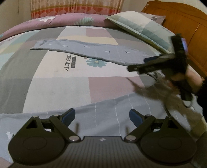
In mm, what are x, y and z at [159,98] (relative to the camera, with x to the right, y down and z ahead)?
(171, 33, 253)

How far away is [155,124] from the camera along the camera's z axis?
0.267 ft

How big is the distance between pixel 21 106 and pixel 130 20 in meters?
0.855

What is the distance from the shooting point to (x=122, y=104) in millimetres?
223

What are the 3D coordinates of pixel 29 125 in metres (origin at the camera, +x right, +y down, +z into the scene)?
(-0.071, 0.037, 0.068)

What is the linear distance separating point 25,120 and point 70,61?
0.239 metres

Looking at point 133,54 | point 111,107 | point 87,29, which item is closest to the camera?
point 111,107

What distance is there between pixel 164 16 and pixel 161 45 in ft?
2.423

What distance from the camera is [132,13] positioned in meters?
0.647

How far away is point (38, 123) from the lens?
7.3 centimetres

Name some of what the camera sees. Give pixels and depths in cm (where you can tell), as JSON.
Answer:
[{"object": "rolled purple quilt", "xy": [58, 20], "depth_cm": 63.4}, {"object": "checked pillow", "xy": [140, 28], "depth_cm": 59.4}, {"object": "patchwork bedsheet", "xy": [54, 88], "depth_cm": 22.7}, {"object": "curtain", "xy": [77, 6], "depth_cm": 158.3}, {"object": "wooden headboard", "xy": [187, 26]}]

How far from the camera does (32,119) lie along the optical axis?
0.255 feet

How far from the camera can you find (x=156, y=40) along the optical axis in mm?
546

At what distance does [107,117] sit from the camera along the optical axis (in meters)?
0.194

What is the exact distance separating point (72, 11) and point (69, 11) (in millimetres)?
68

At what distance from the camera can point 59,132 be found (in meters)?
0.068

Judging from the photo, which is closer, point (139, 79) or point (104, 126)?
point (104, 126)

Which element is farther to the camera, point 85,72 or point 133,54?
point 133,54
